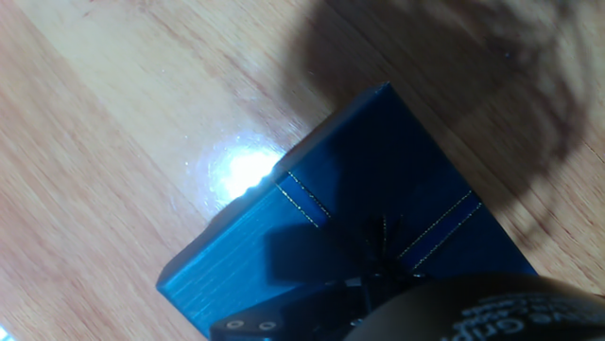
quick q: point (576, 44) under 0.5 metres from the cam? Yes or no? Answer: yes
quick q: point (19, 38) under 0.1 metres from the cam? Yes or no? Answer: no
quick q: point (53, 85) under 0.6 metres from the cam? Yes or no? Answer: yes
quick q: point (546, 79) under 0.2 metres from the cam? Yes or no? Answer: no
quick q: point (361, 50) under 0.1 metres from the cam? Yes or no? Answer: no
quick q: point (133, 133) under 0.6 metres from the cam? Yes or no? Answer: yes
